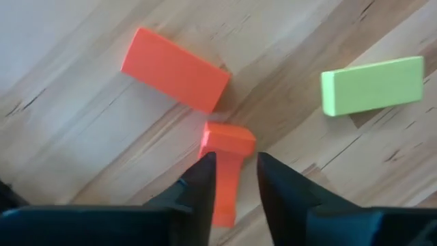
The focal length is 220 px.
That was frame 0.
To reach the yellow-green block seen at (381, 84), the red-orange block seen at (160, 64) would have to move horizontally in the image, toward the right.
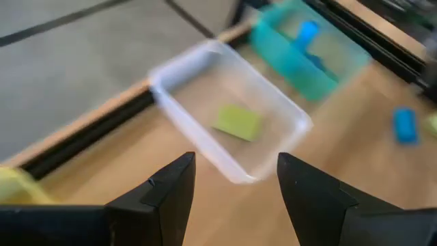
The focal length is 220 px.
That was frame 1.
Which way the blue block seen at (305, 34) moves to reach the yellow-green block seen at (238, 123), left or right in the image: left.
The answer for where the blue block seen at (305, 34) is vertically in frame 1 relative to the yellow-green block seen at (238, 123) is up.
